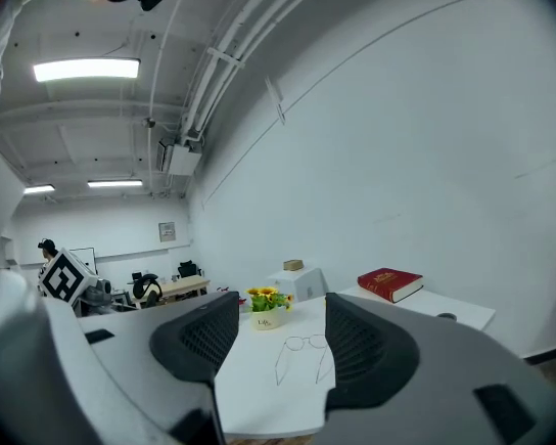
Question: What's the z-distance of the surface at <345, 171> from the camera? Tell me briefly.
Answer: Looks like 0.9 m.

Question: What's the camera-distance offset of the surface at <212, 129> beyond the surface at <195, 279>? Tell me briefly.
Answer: Close to 0.4 m.

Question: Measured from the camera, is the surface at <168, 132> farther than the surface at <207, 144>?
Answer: nope

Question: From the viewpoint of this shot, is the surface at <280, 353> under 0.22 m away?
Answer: nope

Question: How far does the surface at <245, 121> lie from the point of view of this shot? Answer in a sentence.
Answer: I'd say 1.8 m.

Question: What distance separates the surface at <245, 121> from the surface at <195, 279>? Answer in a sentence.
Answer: They're about 2.4 m apart.

